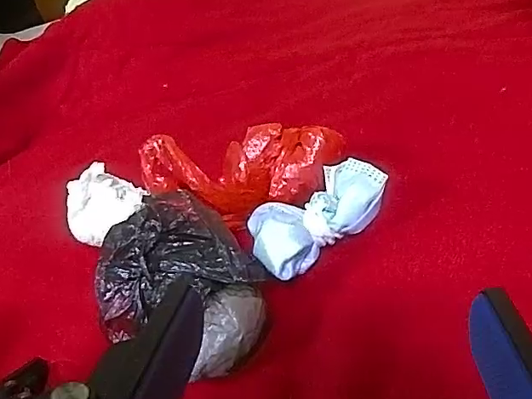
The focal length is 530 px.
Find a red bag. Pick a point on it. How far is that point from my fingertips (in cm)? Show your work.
Where the fingertips would meet: at (330, 295), depth ~ 12.9 cm
Red bag: at (277, 164), depth ~ 30.9 cm
Forward = object depth - fingertip depth = 30.9 - 12.9 = 18.0 cm
Right of the fingertips ~ -3.0 cm
Down from the fingertips ~ -2.9 cm
Total distance = sqrt(forward**2 + right**2 + down**2) = sqrt(18.0**2 + (-3.0)**2 + (-2.9)**2) = 18.5 cm
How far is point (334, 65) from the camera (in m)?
0.475
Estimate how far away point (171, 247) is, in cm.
25.5
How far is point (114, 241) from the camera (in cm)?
27.8
